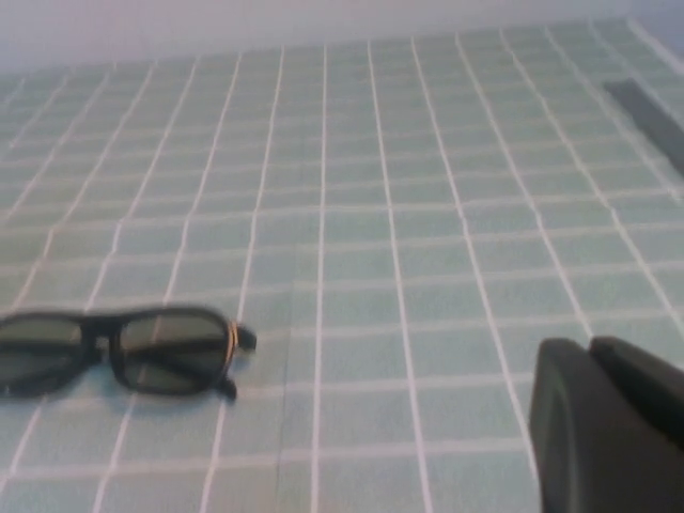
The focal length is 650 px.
measured depth of the surface at 367,66 ... 0.753 meters
measured distance the dark strip seen at 646,112 to the surface at 461,435 ... 0.416 meters
camera range to the surface at 601,235 ... 0.449 meters
the dark strip seen at 646,112 depth (from camera) ... 0.596 meters
the surface at 391,121 observed depth ... 0.628 meters
depth of the surface at 305,120 ... 0.647 meters
